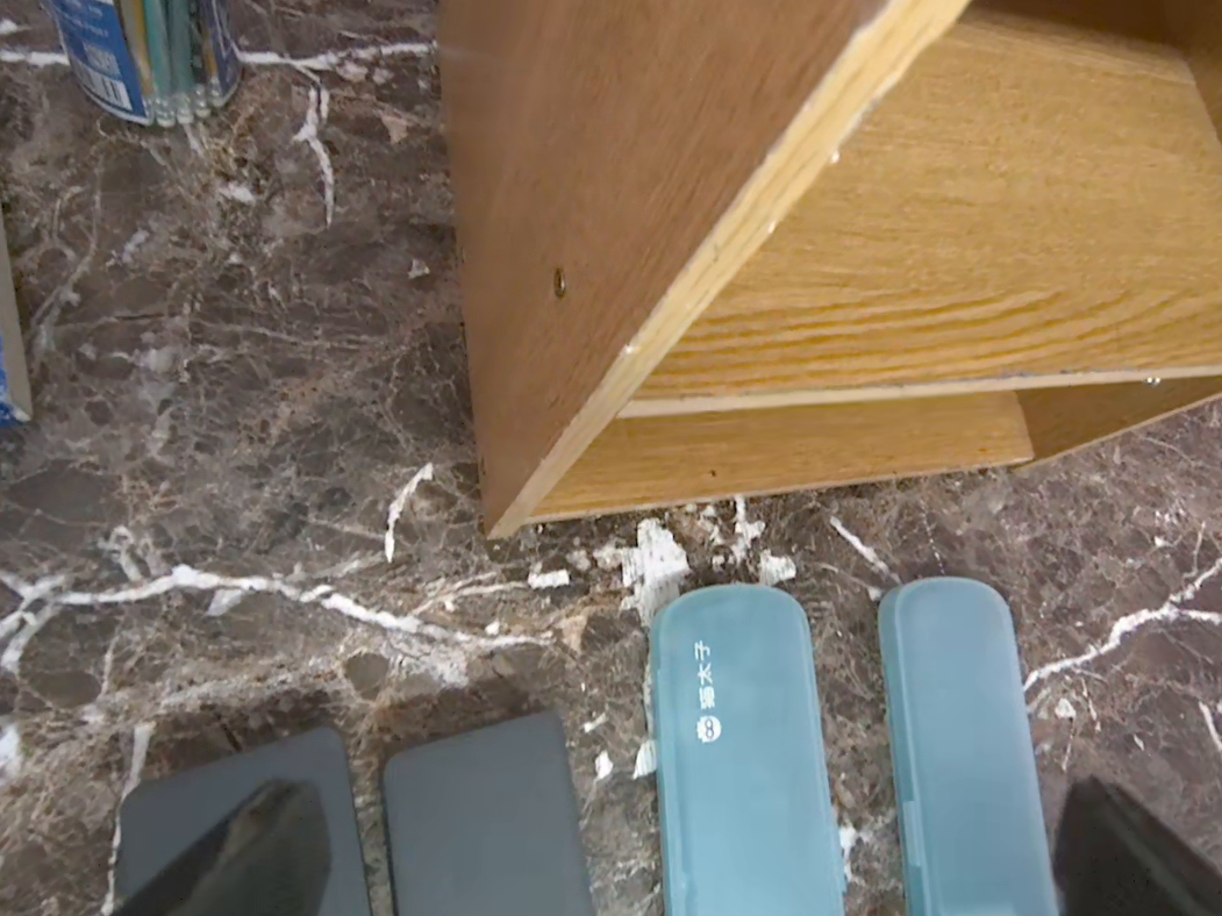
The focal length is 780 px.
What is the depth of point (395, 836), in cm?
27.4
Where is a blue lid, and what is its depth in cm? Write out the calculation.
Pixel: (749, 825)
Edges: (663, 841), (836, 829)
Apparent span = √((836 − 663)² + (841 − 829)²) = 173 px
True span ≈ 7.7 cm
Depth = focal length × true span / apparent span = 780 × 7.7 / 173 = 34.7 cm
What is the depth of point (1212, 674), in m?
0.476
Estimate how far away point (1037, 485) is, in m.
0.474
